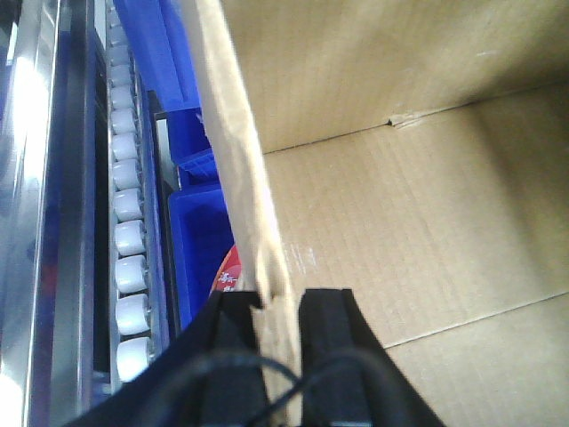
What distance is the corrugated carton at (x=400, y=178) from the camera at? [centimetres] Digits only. 32.4
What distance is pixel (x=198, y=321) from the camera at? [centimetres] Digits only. 9.4
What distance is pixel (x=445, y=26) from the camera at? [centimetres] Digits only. 25.9
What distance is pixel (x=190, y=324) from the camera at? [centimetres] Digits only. 9.4
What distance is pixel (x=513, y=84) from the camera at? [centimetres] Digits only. 34.2
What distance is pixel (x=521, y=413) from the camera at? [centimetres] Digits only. 27.0
